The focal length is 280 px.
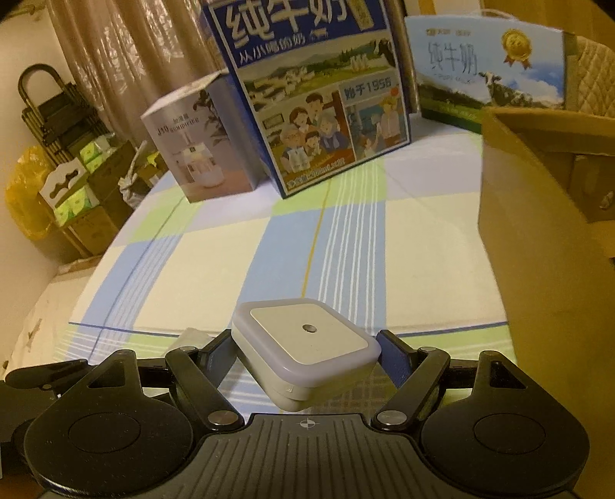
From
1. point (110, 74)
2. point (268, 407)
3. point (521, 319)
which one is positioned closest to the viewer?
point (521, 319)

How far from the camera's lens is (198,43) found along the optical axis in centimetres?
106.2

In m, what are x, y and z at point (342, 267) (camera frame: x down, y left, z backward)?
(0.017, -0.033, -0.272)

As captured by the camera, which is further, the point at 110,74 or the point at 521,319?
the point at 110,74

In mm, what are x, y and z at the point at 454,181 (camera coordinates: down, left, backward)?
(-87, -180, -317)

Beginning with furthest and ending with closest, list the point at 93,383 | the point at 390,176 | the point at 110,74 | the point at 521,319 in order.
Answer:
the point at 110,74
the point at 390,176
the point at 521,319
the point at 93,383

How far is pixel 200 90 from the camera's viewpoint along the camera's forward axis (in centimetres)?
31.6

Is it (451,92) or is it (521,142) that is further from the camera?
(451,92)

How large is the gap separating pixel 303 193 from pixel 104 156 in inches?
48.38

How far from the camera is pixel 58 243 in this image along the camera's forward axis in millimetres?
1103

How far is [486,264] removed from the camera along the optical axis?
223 mm

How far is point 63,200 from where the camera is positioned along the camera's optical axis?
2.955ft

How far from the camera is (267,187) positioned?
16.66 inches

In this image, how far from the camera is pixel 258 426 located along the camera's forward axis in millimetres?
53

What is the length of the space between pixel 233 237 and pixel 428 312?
248mm

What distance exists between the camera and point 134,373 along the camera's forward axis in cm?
6.6

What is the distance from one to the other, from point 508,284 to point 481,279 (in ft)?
0.134

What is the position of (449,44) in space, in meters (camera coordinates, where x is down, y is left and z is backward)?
(-0.316, -0.214, -0.316)

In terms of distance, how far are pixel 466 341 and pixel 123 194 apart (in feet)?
3.852

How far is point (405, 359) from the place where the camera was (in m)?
0.097

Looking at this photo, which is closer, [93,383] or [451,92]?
[93,383]

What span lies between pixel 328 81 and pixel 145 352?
0.377m

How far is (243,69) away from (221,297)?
0.250 meters
